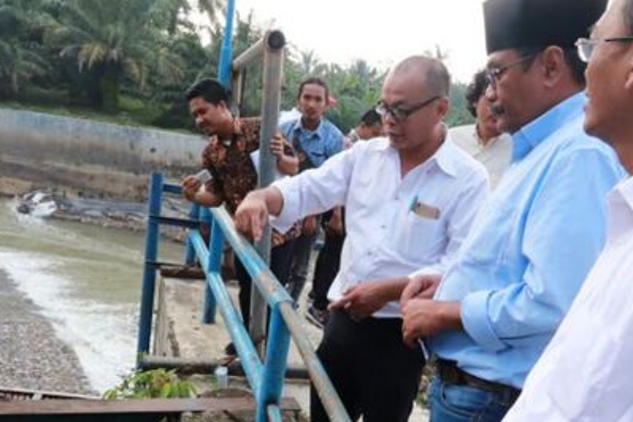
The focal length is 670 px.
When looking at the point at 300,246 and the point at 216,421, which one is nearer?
the point at 216,421

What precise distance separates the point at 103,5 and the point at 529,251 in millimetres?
28882

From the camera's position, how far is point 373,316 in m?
2.18

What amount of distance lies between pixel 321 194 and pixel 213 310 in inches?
95.5

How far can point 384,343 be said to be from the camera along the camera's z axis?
2.19 meters

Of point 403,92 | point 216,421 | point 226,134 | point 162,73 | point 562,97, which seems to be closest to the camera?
point 562,97

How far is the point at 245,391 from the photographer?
337 centimetres

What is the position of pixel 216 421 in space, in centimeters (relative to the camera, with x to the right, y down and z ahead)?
(-45, 94, 293)

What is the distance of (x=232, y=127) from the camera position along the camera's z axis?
12.7ft

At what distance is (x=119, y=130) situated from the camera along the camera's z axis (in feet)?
87.1

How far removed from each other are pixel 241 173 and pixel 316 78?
1614 millimetres

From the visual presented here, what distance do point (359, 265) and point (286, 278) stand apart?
2.19 metres

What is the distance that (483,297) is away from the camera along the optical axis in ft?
4.89

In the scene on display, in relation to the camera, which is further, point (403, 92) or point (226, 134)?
point (226, 134)

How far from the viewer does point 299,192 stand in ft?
8.61

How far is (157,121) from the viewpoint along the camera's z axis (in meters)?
29.2

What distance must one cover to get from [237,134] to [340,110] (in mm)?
24487

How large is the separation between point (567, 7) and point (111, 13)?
2851 centimetres

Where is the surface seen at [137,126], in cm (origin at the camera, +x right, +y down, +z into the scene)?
(-728, -340, 2747)

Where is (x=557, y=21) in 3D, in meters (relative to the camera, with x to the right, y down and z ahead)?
(0.57, -0.44, 1.64)

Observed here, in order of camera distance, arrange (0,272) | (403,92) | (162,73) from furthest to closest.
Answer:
(162,73) → (0,272) → (403,92)

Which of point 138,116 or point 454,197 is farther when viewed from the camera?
point 138,116

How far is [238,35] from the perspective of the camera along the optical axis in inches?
1037
